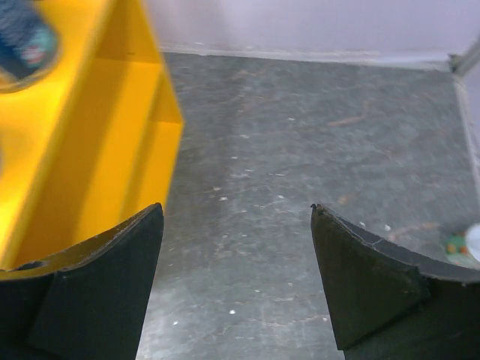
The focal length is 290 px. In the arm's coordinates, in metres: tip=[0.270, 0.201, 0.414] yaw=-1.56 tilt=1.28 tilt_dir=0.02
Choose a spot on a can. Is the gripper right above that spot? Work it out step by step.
Can: pixel (28, 40)
Spot straight below the gripper: (243, 277)
Gap right in the image ≈ -0.159 m
Gap up in the image ≈ 0.143 m
Image right, in the arm's axes = (cos(yaw), sin(yaw)) = (cos(-1.56), sin(-1.56)) = (0.011, -1.000)
Image up, in the arm's axes = (-sin(yaw), cos(yaw)) = (1.000, 0.011)
Move = gap right × image right + gap up × image up = -0.159 × (0.011, -1.000) + 0.143 × (1.000, 0.011) = (0.141, 0.161) m
Target = tip + move = (0.270, 0.201) + (0.141, 0.161) = (0.411, 0.362) m
Distance to move = √(0.141² + 0.161²) = 0.214 m
Lined up (within 0.02 m)? 0.214 ≥ 0.02, so no
